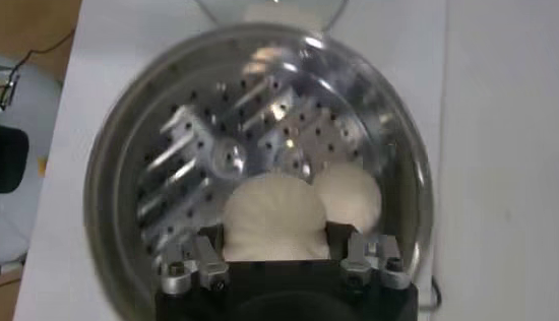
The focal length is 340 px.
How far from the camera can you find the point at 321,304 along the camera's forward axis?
0.14m

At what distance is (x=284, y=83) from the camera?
355mm

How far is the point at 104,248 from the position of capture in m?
0.25

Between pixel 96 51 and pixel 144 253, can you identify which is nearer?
pixel 144 253

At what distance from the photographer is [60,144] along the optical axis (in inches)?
17.61

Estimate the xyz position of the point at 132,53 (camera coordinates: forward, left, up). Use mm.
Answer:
(483, 217, 158)

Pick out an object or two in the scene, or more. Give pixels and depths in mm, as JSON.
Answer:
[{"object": "perforated tray", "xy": [245, 153], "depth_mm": 347}]

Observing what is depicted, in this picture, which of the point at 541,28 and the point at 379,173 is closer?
the point at 379,173

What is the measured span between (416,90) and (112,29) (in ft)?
1.63

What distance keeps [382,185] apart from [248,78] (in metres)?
0.18

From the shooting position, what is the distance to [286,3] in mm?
545

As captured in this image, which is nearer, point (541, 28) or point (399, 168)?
point (399, 168)

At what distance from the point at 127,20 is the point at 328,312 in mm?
508

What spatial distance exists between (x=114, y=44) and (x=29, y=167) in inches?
24.03

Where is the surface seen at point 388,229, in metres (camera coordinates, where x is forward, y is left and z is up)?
(0.345, -0.111, -0.070)

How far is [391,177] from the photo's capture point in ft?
1.16

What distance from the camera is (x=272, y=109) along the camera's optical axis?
0.36 m

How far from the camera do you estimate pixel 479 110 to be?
1.959 ft
